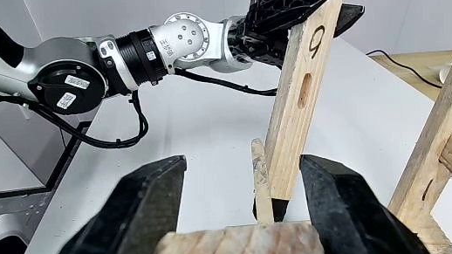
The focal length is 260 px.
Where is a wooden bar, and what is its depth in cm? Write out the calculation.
Position in the image: (307, 53)
Edges: (283, 69), (321, 78)
Span in pixels = √((321 - 283)² + (78 - 69)²) = 39 px
Physical span ≈ 3.4 cm
Depth = focal length × physical span / span in pixels = 260 × 3.4 / 39 = 22.7 cm
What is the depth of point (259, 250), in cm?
6.6
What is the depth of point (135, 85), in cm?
32.1
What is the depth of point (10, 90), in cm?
26.8
